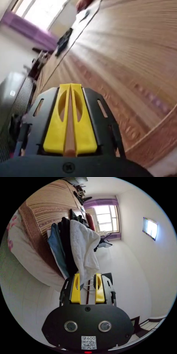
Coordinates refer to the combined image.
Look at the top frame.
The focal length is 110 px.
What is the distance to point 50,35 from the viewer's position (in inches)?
186.61

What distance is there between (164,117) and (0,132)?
68.84 inches

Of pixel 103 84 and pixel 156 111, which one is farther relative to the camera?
pixel 103 84

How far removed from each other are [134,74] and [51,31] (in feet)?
18.347

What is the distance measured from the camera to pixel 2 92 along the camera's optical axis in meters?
1.779

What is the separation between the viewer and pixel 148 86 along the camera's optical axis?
365mm

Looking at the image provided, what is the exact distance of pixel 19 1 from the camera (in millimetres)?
3658

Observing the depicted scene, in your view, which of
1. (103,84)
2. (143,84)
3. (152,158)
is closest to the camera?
(152,158)

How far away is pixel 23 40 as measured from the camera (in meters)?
4.478

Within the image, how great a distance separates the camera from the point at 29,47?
4.764m

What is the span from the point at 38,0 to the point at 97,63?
5848mm

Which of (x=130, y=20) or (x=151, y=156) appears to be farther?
(x=130, y=20)

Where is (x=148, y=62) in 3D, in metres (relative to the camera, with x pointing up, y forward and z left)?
(0.100, 0.398, -0.237)

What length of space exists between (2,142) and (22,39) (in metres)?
5.107

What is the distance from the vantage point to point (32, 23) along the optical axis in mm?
4220

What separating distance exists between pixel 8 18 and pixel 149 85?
6.224 m

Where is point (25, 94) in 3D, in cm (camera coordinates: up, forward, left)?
(-13.6, 213.3, 135.4)

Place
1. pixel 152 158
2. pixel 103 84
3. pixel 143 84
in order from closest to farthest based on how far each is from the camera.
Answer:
pixel 152 158
pixel 143 84
pixel 103 84

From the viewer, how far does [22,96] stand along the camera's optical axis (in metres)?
2.029

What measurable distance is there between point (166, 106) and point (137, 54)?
26.1 centimetres

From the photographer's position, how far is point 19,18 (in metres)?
3.901

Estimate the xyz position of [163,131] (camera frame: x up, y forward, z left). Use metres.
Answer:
(-0.124, 0.273, -0.223)
